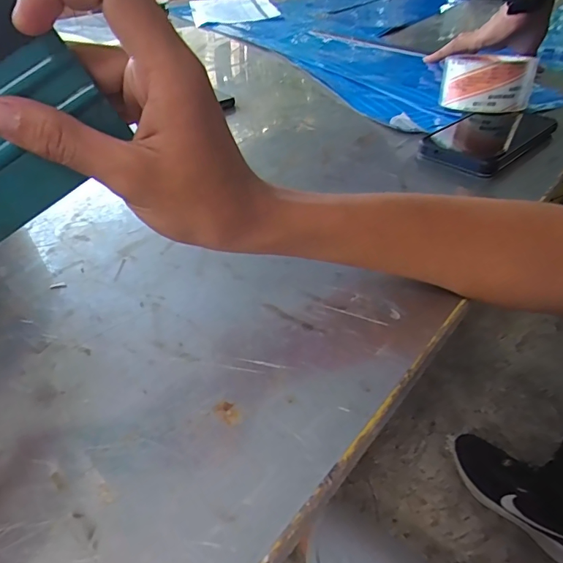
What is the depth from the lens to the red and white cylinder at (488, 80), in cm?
51.7
